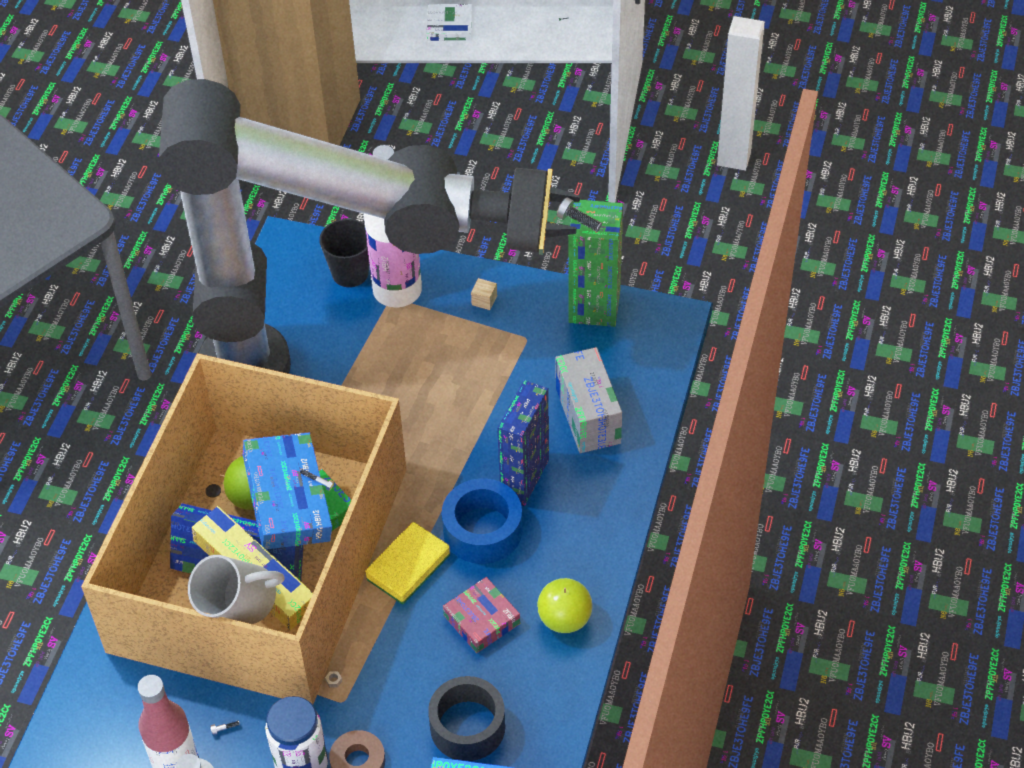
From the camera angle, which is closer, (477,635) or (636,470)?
(477,635)

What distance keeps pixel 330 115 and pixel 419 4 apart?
0.514m

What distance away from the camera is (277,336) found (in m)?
3.001

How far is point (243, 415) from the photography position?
2888 mm

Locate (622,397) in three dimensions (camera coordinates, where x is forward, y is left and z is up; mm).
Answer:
(2961, -164, -20)

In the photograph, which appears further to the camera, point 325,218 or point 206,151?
point 325,218

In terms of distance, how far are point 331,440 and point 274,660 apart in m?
0.403

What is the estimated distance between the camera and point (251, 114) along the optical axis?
4315 mm

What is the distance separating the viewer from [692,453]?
3875mm

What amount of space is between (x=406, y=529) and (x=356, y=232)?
53.8 centimetres

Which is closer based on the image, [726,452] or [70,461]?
[726,452]

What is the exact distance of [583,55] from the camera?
14.943 ft

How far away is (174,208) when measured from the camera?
169.32 inches

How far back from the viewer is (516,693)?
8.731ft

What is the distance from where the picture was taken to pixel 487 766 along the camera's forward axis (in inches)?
98.78

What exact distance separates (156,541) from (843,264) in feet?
6.154

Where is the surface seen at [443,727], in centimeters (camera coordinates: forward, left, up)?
(257.9, 8.9, -44.5)

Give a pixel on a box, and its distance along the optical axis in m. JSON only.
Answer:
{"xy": [595, 265], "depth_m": 2.936}
